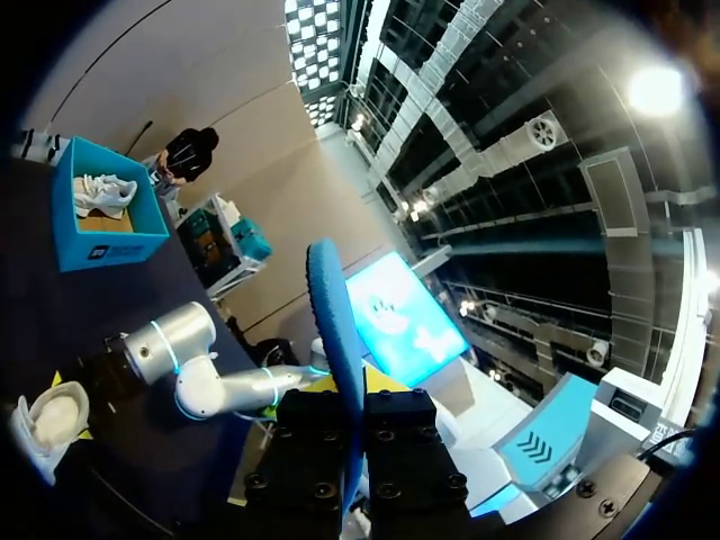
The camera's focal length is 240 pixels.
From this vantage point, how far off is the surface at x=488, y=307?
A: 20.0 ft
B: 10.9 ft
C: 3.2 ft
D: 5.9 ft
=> A
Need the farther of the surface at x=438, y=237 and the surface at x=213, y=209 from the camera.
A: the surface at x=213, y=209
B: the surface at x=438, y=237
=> B
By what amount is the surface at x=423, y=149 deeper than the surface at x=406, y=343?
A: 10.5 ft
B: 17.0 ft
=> A
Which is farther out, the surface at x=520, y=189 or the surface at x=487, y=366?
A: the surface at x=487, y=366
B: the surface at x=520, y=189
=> A
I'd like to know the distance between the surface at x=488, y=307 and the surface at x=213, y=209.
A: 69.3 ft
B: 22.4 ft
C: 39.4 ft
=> B
